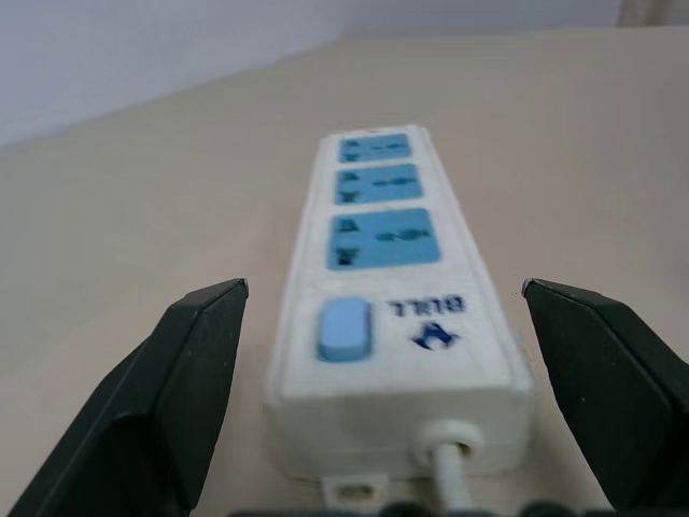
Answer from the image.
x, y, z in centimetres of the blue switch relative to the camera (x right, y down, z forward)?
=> (0.0, 1.3, 9.8)
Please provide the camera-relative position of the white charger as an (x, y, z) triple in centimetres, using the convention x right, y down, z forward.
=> (1.1, 2.4, 8.6)
